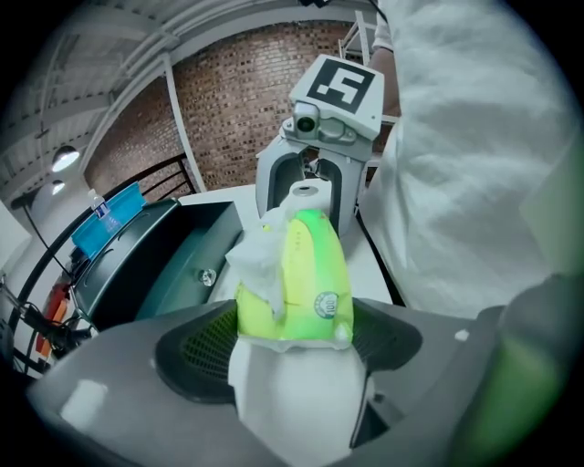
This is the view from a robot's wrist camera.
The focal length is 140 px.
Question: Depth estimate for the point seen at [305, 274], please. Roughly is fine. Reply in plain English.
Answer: The distance from the camera to the point seen at [305, 274] comes out to 3 inches.

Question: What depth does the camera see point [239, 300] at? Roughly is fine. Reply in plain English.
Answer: Relative to the camera, point [239, 300] sits at a depth of 3 inches.

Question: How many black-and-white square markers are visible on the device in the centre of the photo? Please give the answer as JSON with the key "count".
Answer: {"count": 1}

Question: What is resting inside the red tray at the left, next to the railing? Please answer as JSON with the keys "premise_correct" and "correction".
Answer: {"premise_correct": false, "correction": "The tray at the left next to the railing is blue, not red."}

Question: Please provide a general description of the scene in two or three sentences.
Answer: The photo shows a wide, fisheye view of a gripper in the foreground holding a bright green and yellow object together with some white material. Beyond it are a white and grey gripper-like device bearing a black-and-white square marker, a dark green open container, and a white surface. A brick wall and a ceiling with hanging lamps are visible in the background, and pale fabric fills much of the right side.

